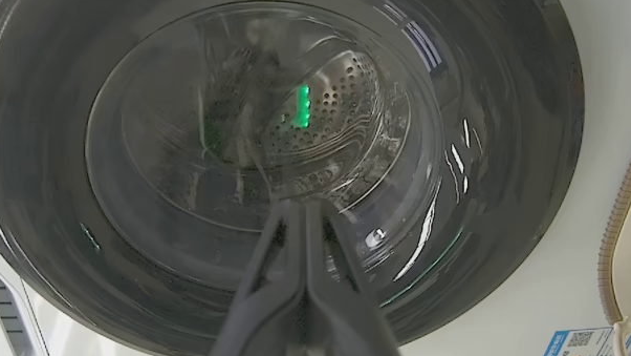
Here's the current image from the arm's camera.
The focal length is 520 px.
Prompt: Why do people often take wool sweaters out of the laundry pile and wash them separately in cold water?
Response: To keep them from shrinking

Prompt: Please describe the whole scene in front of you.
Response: You are facing a large, round, dark-rimmed glass door on a white appliance that looks like a front-loading washer or dryer. Through the glass there is a perforated drum, and a bright green glow shows on or behind the glass. Your dark gripper fingers reach in from the bottom, and part of a blue and white label shows at the lower right.

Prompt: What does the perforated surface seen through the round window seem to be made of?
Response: Shiny metal

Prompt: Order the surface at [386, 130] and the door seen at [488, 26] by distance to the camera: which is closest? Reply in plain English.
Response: The surface at [386, 130] and the door seen at [488, 26] differ in depth, and the closer of them is the door seen at [488, 26].

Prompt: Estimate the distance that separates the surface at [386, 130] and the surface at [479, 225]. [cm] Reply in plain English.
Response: Measured in 3D, the distance from the surface at [386, 130] to the surface at [479, 225] is 10.8 cm.

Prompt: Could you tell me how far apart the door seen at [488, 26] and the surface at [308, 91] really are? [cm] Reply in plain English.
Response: Going straight from the door seen at [488, 26] to the surface at [308, 91] covers 15.0 cm.

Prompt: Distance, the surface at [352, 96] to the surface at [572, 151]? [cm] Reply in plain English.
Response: The real-world distance between the surface at [352, 96] and the surface at [572, 151] is approximately 17.1 cm.

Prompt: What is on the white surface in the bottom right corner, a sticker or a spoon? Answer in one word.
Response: Sticker

